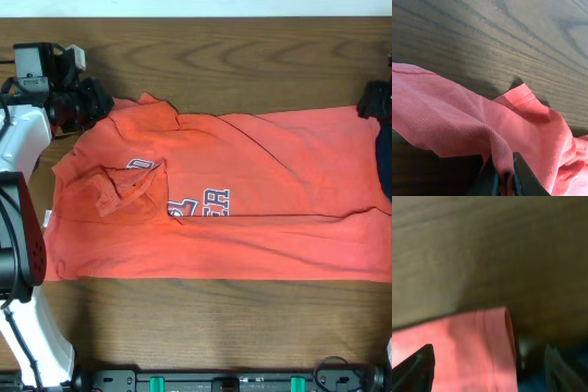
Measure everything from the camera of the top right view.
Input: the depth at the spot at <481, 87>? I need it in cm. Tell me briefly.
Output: Measured from the camera, the spot at <481, 87> is 17 centimetres away.
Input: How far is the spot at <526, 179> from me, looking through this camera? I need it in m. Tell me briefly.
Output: The range from the camera to the spot at <526, 179> is 0.06 metres.
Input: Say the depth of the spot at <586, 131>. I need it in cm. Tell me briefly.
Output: In this image, the depth of the spot at <586, 131> is roughly 25 centimetres.
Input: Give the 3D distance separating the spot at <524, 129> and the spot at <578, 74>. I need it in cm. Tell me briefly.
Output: A string stretched from the spot at <524, 129> to the spot at <578, 74> would measure 13 centimetres.
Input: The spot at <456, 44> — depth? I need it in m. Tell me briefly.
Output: The spot at <456, 44> sits 0.16 metres from the camera.
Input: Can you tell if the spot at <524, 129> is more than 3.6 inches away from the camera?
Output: Yes.
